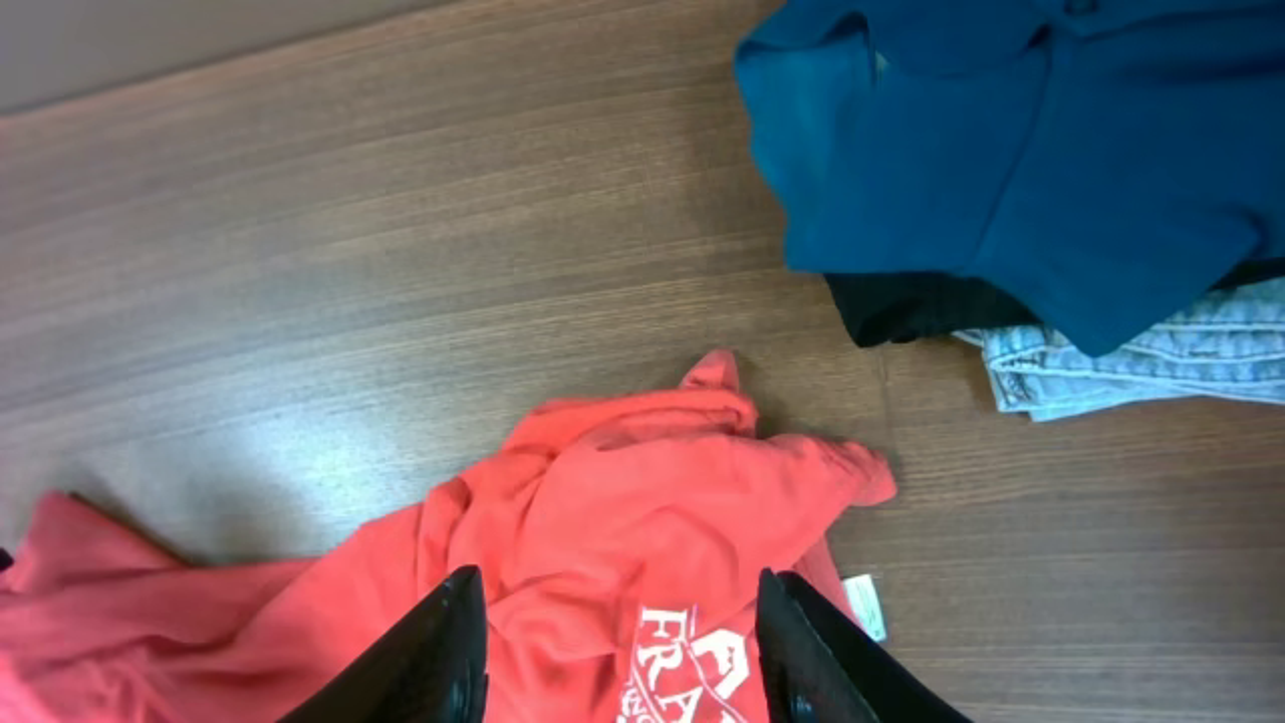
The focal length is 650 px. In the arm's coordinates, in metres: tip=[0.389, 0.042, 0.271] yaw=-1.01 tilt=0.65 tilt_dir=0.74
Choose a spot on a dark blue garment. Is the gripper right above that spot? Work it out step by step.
Dark blue garment: at (1051, 159)
Going straight down, the gripper lands at: (703, 527)
Offset right in the image ~ 0.152 m
Offset up in the image ~ 0.155 m
Image right, in the arm's axes = (cos(yaw), sin(yaw)) = (cos(-1.01), sin(-1.01)) = (0.532, -0.847)
Image up, in the arm's axes = (-sin(yaw), cos(yaw)) = (0.847, 0.532)
Move = offset right * image right + offset up * image up = 0.152 * (0.532, -0.847) + 0.155 * (0.847, 0.532) = (0.212, -0.046) m
Goal = tip + move = (0.389, 0.042) + (0.212, -0.046) = (0.601, -0.004) m
Length of the move = sqrt(0.212**2 + (-0.046)**2) = 0.217 m
Lined up (within 0.02 m)? 0.217 >= 0.02, so no
